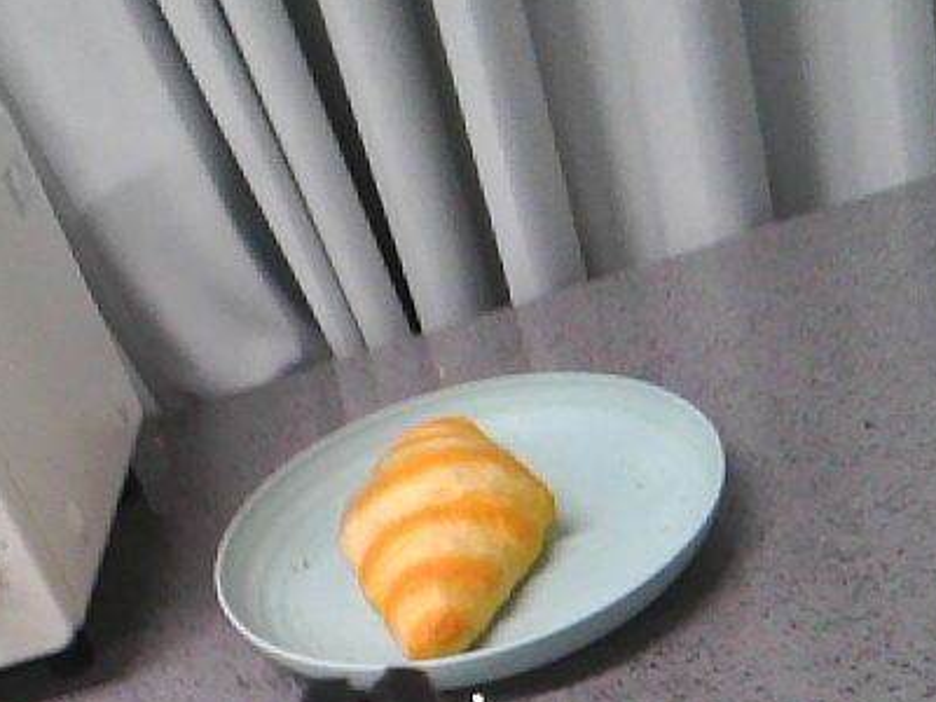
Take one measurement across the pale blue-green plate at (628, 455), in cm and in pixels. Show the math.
Physical span ~ 19.4 cm
Opposite edges: (221, 605), (725, 461)
Span in pixels = sqrt((725 - 221)**2 + (605 - 461)**2) = 524 px
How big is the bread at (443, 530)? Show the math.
Physical span ~ 7.6 cm
Opposite edges: (378, 611), (507, 453)
Span in pixels = sqrt((507 - 378)**2 + (611 - 453)**2) = 204 px
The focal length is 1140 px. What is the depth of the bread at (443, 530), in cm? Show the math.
Depth = focal length * physical span / span in pixels = 1140 * 7.6 / 204 = 42.5 cm
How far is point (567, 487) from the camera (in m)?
0.471
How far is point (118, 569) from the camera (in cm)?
53.5
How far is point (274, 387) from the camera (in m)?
0.676
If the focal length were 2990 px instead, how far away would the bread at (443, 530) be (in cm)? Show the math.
Depth = focal length * physical span / span in pixels = 2990 * 7.6 / 204 = 111.4 cm
